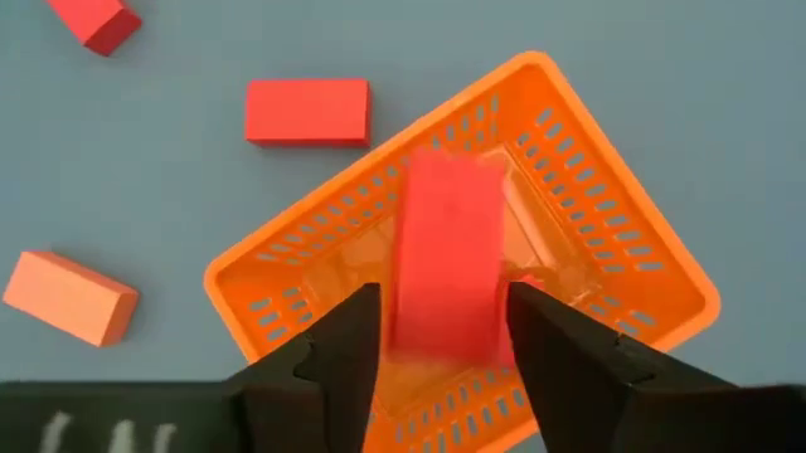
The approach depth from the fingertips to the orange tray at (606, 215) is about 5.3 centimeters.
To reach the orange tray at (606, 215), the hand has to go right.
